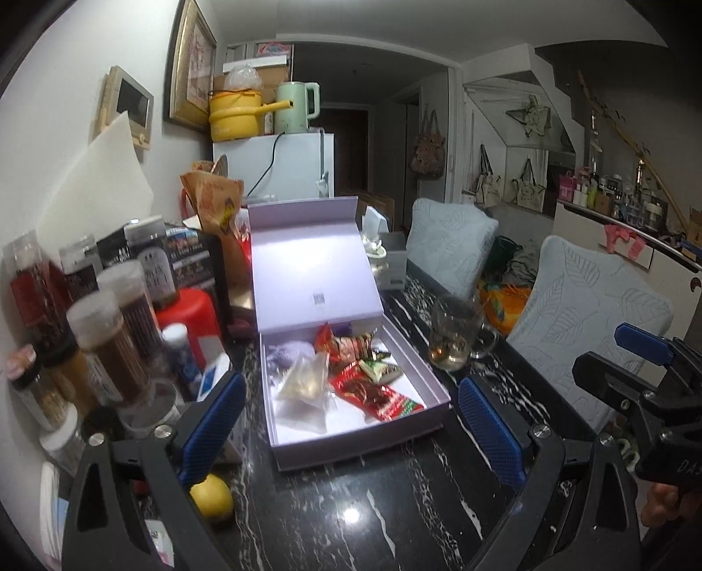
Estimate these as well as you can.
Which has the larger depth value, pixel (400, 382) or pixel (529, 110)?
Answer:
pixel (529, 110)
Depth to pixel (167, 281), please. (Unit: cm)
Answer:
roughly 29.1 cm
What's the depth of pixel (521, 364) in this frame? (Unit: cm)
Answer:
roughly 42.8 cm
